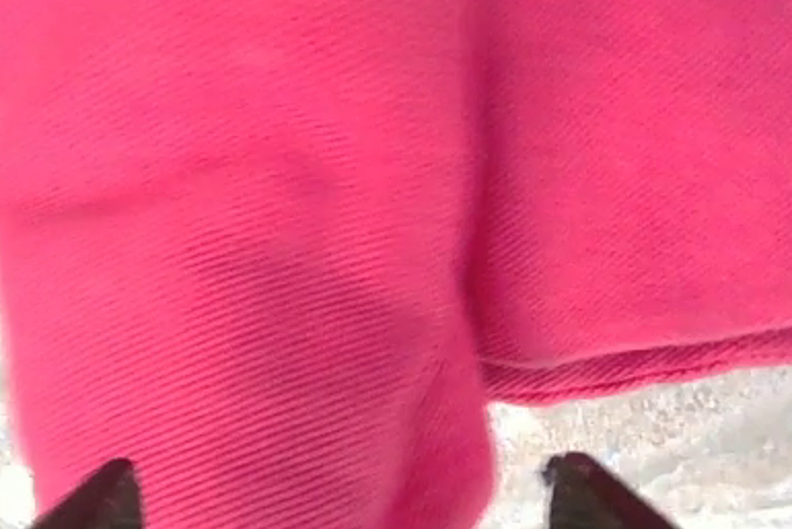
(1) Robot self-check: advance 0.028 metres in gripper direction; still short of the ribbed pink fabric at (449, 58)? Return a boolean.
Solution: True
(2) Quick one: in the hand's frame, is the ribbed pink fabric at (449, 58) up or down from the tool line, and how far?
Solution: Up by 0.038 metres
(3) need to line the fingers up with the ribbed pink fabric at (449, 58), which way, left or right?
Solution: Right
